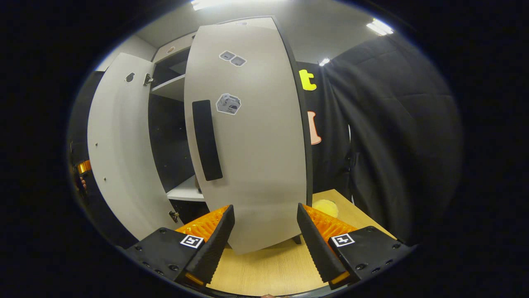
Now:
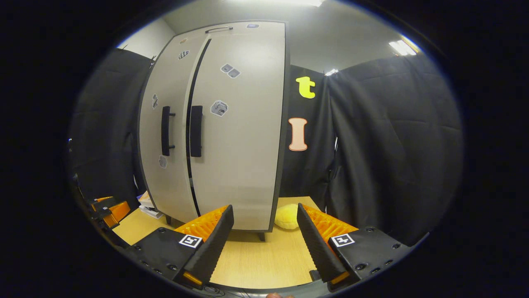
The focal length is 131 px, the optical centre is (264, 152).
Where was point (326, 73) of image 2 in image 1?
[320, 64]
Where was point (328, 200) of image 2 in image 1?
[353, 189]
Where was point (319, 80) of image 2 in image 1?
[316, 71]
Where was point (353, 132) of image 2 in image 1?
[364, 116]
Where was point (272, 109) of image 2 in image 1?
[288, 99]
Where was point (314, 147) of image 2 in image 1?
[328, 138]
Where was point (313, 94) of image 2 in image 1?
[314, 85]
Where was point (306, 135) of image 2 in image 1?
[317, 127]
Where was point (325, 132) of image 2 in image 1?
[335, 120]
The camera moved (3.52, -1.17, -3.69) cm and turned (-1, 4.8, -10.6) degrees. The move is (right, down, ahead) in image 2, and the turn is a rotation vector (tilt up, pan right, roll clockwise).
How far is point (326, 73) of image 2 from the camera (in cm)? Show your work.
Same point in image 1: (320, 64)
Lens distortion: too large to triangulate
Depth: about 110.8 cm
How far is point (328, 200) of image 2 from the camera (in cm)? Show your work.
Same point in image 1: (353, 189)
Lens distortion: too large to triangulate
Depth: about 96.5 cm
